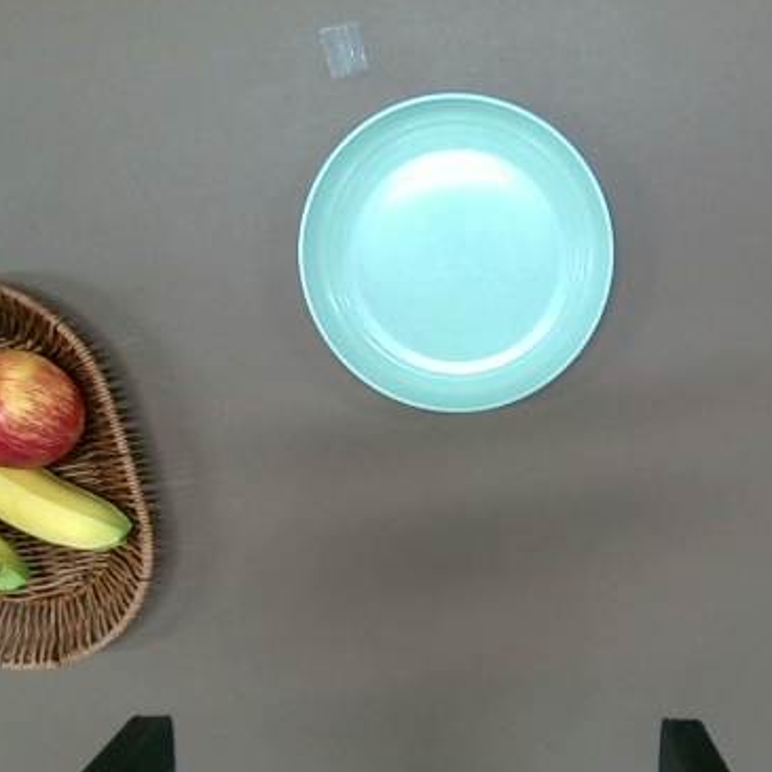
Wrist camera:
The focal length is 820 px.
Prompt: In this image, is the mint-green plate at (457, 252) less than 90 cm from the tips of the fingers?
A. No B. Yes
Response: B

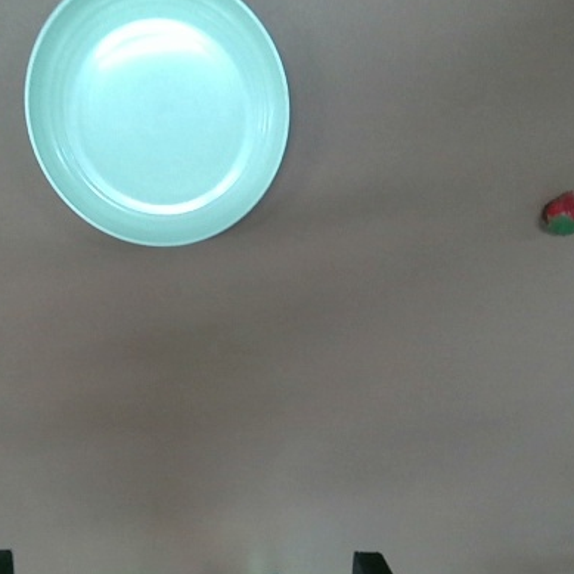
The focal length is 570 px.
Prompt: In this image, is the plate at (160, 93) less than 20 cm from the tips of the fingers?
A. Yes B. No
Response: B

